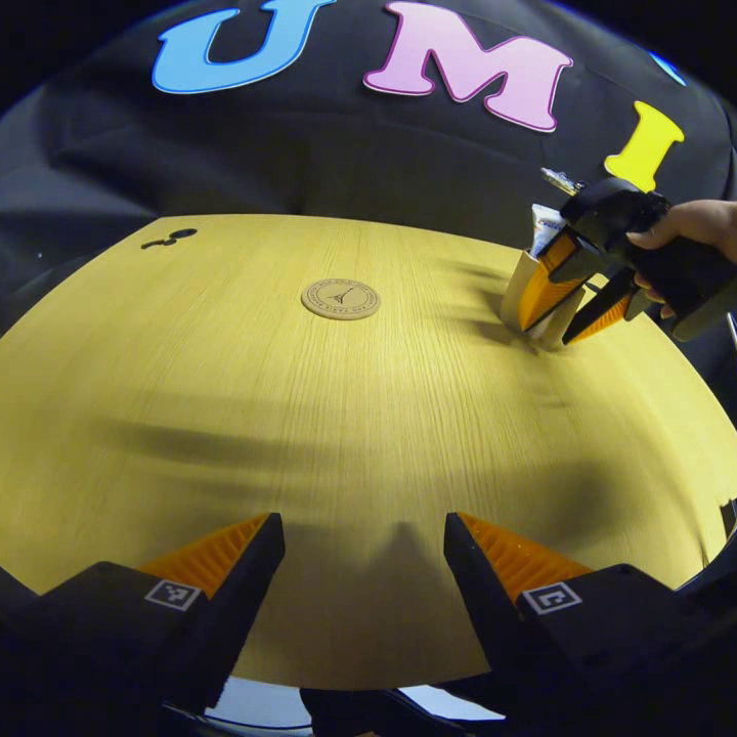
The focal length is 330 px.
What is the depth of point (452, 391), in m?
0.28
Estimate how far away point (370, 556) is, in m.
0.16
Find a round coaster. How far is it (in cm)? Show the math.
Position in the image: (335, 298)
Edges: (301, 295), (379, 303)
Size in pixels = √((379 - 301)² + (303 - 295)²) = 78 px
Actual size ≈ 9.2 cm
Distance from the camera = focal length · actual size / size in pixels = 330 · 9.2 / 78 = 38.9 cm
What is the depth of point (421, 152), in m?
0.45
